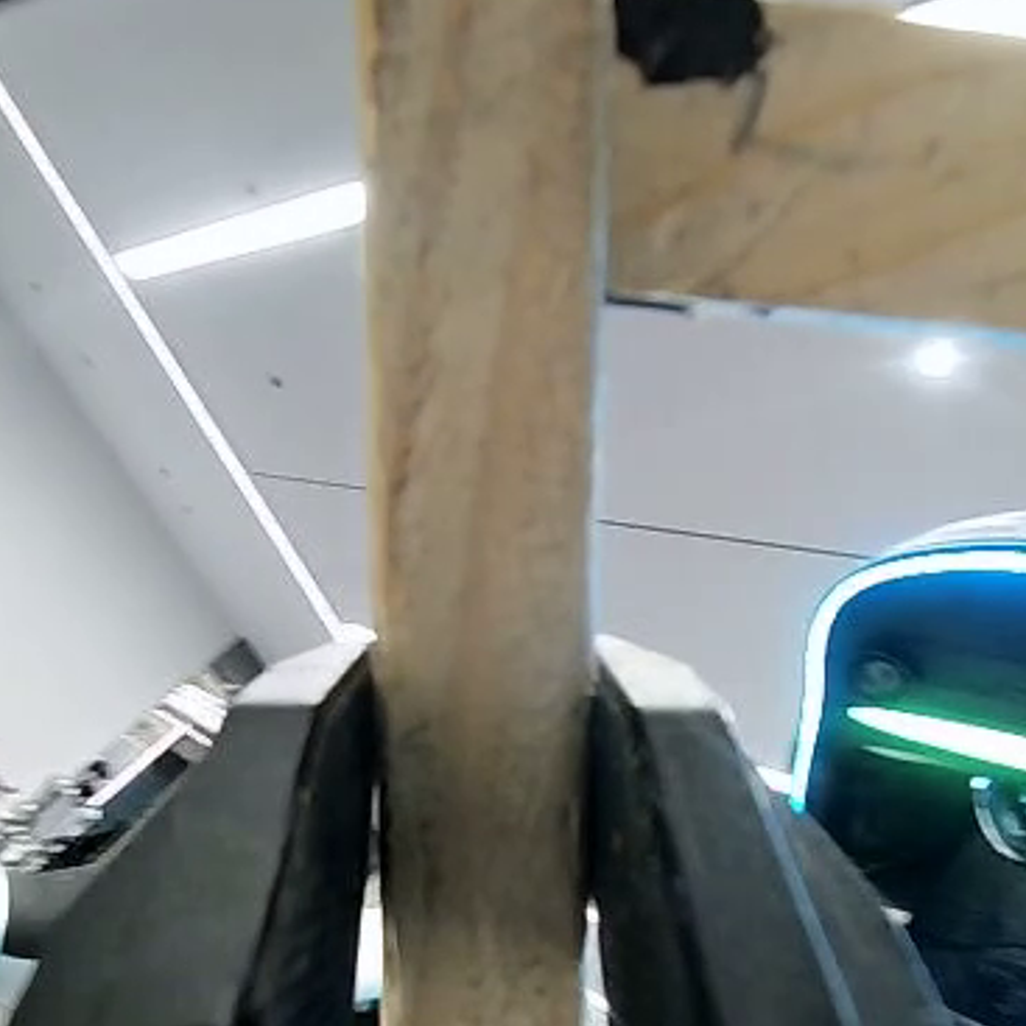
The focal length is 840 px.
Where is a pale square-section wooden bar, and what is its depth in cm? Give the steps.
Pixel: (479, 269)
Opposite edges: (370, 517), (591, 517)
Apparent size = 591 - 370 = 221 px
Real size ~ 2.1 cm
Depth = focal length * real size / apparent size = 840 * 2.1 / 221 = 8.0 cm
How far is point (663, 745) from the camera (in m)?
0.073
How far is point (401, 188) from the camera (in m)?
0.075
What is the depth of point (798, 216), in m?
0.081
